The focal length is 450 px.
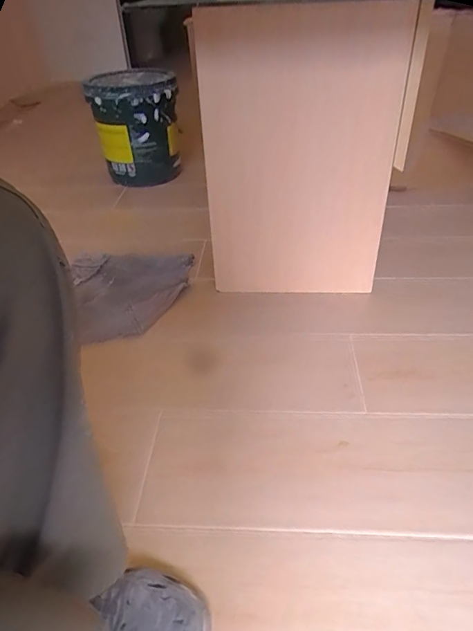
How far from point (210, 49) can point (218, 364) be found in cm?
56.3

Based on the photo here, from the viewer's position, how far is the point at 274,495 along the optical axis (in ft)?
2.135

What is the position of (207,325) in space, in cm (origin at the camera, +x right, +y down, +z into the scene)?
(-6.4, 2.2, 99.6)

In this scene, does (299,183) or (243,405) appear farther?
(299,183)

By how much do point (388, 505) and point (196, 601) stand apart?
0.953 feet

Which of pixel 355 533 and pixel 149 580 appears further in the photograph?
pixel 355 533

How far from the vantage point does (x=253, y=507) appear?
2.081 ft

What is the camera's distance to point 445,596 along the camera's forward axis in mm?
531

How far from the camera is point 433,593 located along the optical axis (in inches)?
21.04

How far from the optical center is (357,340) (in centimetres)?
91.4

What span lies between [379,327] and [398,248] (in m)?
0.431

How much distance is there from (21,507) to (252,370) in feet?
1.793

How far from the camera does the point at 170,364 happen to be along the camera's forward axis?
0.894m

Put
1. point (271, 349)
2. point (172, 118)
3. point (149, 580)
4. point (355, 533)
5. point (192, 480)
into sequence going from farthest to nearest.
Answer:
point (172, 118) → point (271, 349) → point (192, 480) → point (355, 533) → point (149, 580)

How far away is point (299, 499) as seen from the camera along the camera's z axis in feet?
2.091

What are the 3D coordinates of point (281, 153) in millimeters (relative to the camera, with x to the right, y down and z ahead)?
(93, -338, 937)

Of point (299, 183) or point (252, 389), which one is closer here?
point (252, 389)

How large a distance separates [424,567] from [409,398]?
281 millimetres

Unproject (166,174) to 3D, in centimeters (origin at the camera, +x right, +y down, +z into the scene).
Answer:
(-25.2, -50.6, 161.8)

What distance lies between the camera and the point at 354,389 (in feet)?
2.592

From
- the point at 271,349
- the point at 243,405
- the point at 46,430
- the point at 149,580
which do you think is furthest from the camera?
the point at 271,349

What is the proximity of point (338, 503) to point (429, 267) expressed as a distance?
2.550 feet

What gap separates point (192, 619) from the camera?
1.585ft
